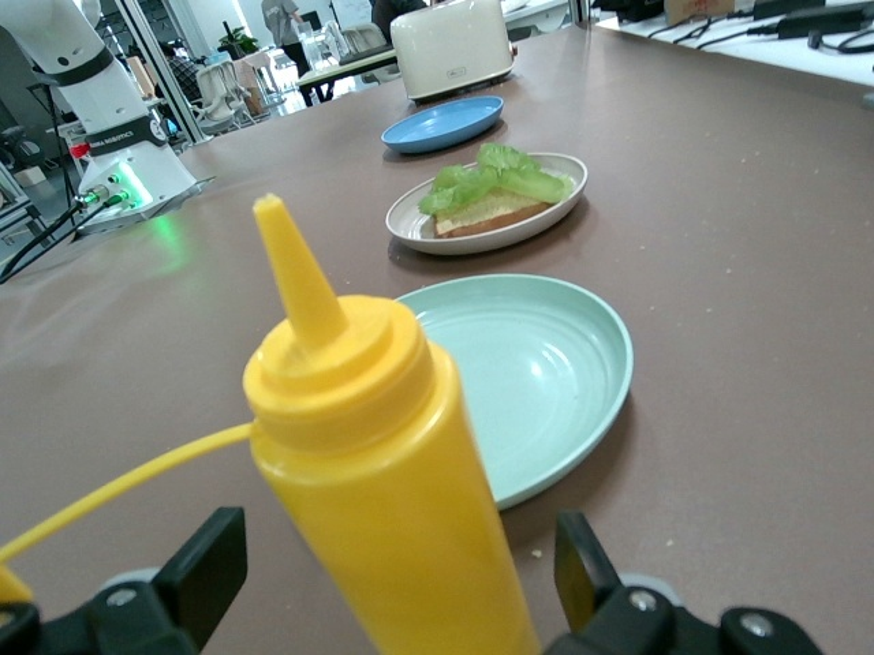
**Between the mint green plate at column 541, row 351 and the tan bread slice, which object is the farther one from the gripper's fingertips?**
the tan bread slice

**Compared to the tan bread slice, does the bottle lie to the left or the right in this wrist-camera image?**
left

**Which way does the mint green plate at column 541, row 351 need to move relative to the camera to reach the bottle, farther or closer?**
closer

**Down or up — which way should the gripper shift in the frame to approach the bottle?**
up

